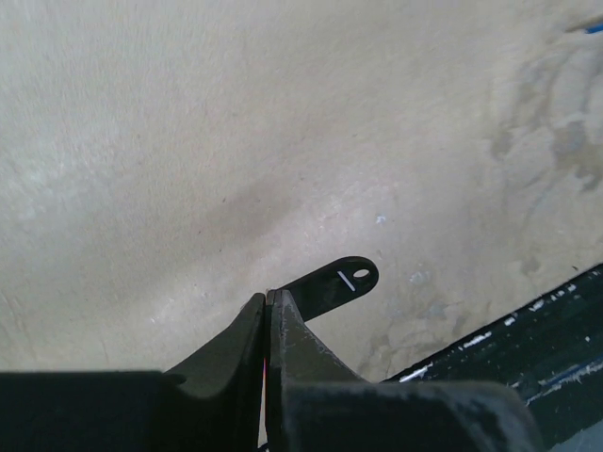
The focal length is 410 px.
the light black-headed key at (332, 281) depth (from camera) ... 221 mm.
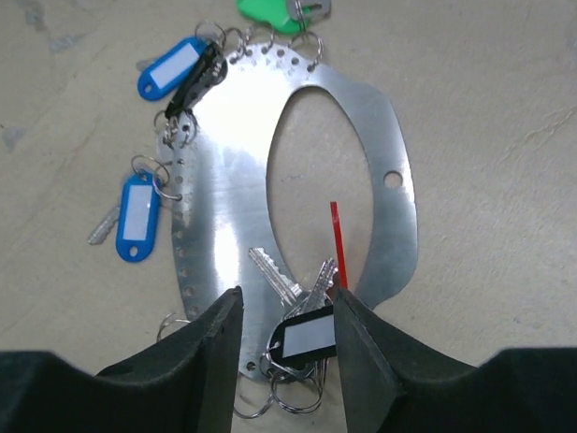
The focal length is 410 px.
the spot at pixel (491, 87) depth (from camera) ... 197 mm.
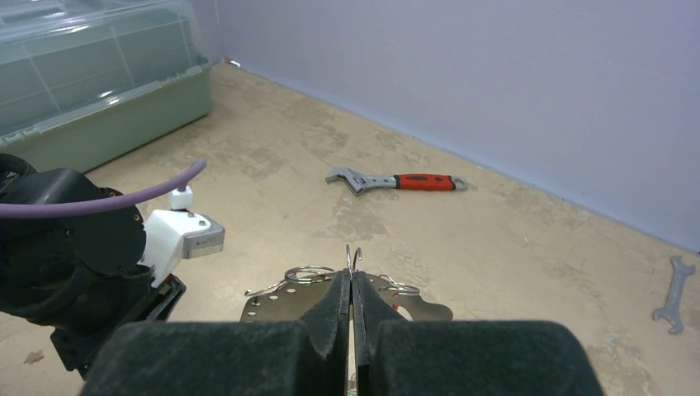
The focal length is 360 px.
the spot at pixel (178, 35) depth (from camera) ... 599 mm.
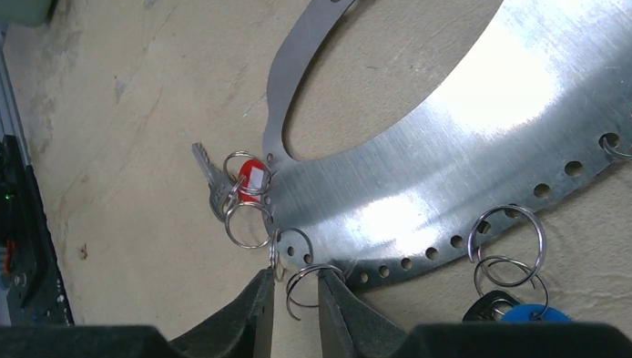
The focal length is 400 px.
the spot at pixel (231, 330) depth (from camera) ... 82 mm.
